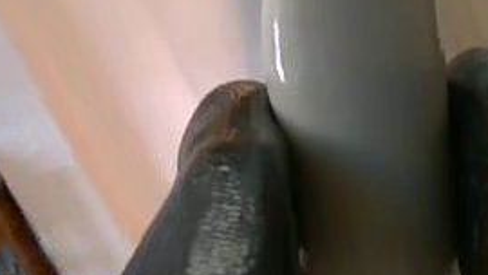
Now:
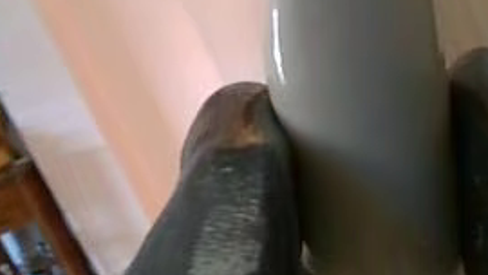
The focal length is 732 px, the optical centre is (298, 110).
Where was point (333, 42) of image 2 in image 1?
moved
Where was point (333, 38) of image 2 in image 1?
moved
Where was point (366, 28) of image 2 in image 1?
moved
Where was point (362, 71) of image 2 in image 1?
moved
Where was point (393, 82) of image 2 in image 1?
moved
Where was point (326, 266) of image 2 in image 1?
on the gripper
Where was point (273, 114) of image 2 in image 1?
on the gripper
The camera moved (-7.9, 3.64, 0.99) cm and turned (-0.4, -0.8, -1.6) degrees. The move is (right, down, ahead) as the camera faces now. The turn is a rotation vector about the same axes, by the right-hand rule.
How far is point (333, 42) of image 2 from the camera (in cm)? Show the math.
Match in image 1: it moved, so can't triangulate
Estimated depth ≈ 7.8 cm
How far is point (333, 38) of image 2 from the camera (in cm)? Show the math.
Match in image 1: it moved, so can't triangulate
Estimated depth ≈ 7.7 cm
